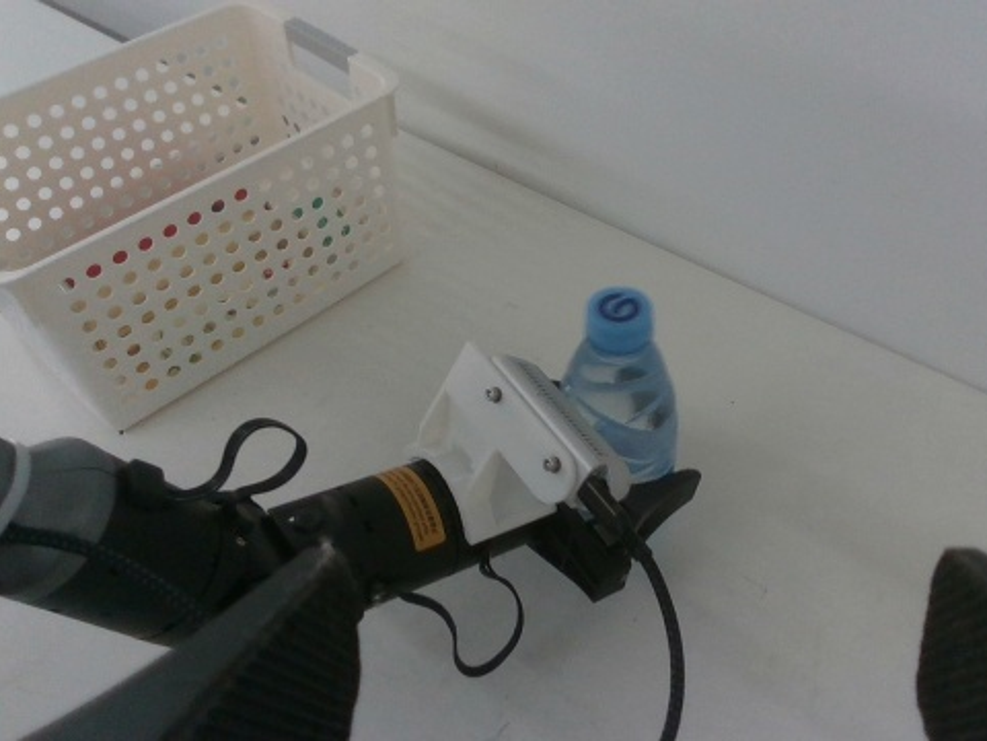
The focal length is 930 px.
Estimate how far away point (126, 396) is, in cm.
56.2
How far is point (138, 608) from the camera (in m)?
0.321
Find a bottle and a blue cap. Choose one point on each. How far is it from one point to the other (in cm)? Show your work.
Bottle: pixel (615, 379), depth ≈ 42.4 cm
Blue cap: pixel (619, 309), depth ≈ 42.1 cm
Gap across the image ≈ 3.2 cm
Depth gap = 42.4 − 42.1 = 0.3 cm
Total distance = √(gap across the image² + depth gap²) = √(3.2² + 0.3²) = 3.2 cm
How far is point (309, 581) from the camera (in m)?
0.104
